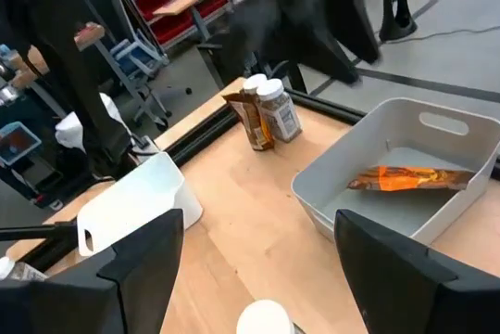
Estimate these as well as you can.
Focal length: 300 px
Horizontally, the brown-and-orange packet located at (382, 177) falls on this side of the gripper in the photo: right
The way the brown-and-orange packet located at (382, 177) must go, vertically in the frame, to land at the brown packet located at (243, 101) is up.
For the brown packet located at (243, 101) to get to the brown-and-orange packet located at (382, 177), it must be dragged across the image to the right.
